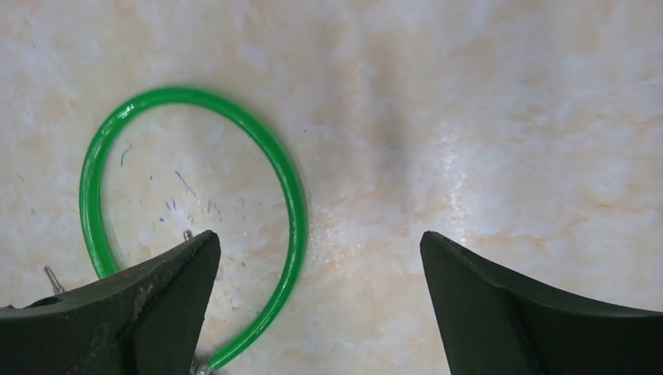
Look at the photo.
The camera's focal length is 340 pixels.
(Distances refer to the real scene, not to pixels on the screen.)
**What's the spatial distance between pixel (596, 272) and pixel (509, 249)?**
The segment joining pixel (596, 272) and pixel (509, 249) has a length of 6.1 cm.

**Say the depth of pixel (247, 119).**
Seen from the camera, pixel (247, 119) lies at a depth of 24.3 cm.

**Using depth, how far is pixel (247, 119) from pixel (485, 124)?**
The distance of pixel (247, 119) from pixel (485, 124) is about 16.4 cm.

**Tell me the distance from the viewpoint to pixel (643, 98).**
The distance from the camera to pixel (643, 98) is 20.8 cm.

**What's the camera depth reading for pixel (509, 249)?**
The camera's distance to pixel (509, 249) comes out to 23.8 cm.

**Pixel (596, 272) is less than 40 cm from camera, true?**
yes

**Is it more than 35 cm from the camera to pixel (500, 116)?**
no

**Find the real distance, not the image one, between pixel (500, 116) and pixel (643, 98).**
Between pixel (500, 116) and pixel (643, 98), the distance is 8.4 cm.

